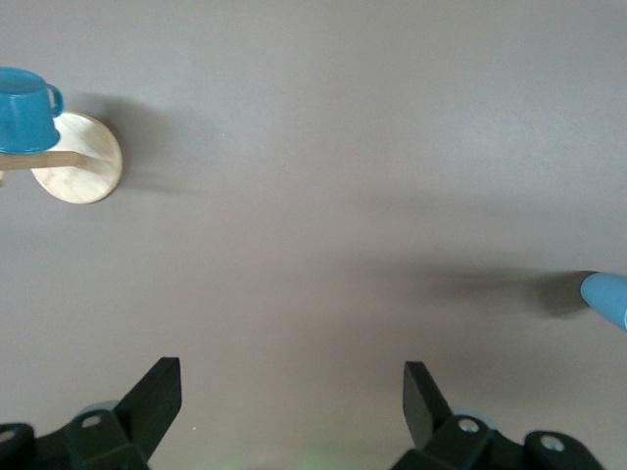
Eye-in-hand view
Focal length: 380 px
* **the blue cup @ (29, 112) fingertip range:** 42.3 cm
